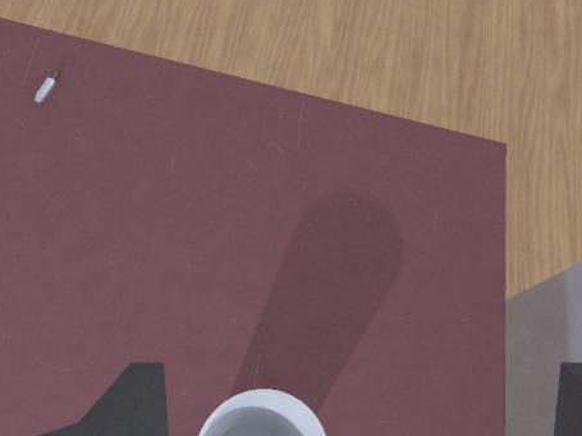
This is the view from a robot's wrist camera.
What distance is the plug near (46, 87) from the camera at?
a) 54.8cm b) 100.3cm
Answer: a
Estimate the real-world distance between the spot at (145, 301) and the spot at (31, 137).
a) 9.9cm b) 18.5cm
Answer: b
How much distance lies between the plug near (46, 87) and the spot at (407, 65), point to point?
a) 120.3cm b) 58.7cm
Answer: a
please estimate depth for the spot at (554, 353)
a) 47.7cm b) 92.9cm c) 181.0cm
Answer: b
